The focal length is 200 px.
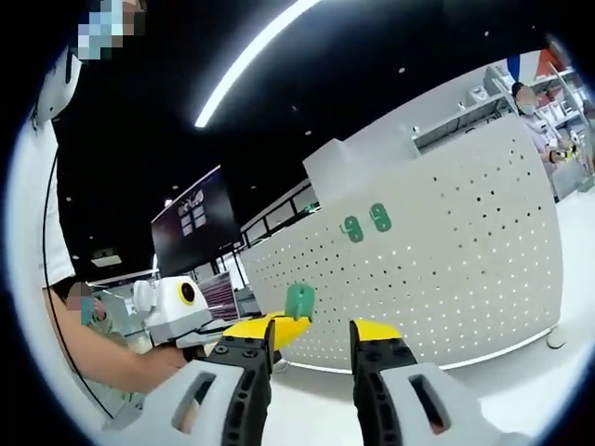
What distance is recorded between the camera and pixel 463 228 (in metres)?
0.214

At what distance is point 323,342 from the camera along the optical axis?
400 mm

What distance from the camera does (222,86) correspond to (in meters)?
1.240

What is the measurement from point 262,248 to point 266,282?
0.296 feet

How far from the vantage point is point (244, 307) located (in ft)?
9.883

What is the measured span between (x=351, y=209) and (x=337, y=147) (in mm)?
2843

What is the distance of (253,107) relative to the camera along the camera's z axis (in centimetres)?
198.2

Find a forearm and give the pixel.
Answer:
(102,358)

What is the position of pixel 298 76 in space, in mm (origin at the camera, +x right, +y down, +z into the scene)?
(-104, -1688, 1720)

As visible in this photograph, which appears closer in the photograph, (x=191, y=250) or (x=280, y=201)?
(x=191, y=250)

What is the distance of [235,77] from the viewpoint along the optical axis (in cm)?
120.4

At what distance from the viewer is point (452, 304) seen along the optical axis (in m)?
0.229

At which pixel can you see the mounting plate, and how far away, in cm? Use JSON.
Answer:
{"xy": [446, 279], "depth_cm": 23.5}

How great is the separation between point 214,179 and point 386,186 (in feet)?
2.272

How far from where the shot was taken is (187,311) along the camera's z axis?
16.5 cm

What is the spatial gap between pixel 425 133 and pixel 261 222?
4152mm

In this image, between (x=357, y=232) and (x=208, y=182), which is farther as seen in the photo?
(x=208, y=182)

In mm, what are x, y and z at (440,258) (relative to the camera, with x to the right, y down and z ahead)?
(194, 45, 240)

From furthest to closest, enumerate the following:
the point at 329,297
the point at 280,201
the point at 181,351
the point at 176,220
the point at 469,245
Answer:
1. the point at 280,201
2. the point at 176,220
3. the point at 329,297
4. the point at 469,245
5. the point at 181,351
